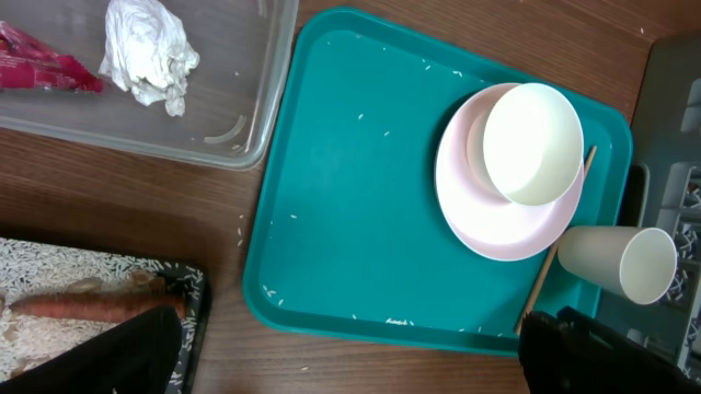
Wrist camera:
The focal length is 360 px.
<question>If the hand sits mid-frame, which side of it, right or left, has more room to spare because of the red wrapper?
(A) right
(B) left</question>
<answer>(A)</answer>
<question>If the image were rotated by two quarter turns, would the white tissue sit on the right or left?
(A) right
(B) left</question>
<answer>(A)</answer>
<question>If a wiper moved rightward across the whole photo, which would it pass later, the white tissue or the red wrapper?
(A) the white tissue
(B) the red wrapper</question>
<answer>(A)</answer>
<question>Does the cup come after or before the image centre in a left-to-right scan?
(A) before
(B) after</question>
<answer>(B)</answer>
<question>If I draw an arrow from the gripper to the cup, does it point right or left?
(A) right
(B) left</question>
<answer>(A)</answer>
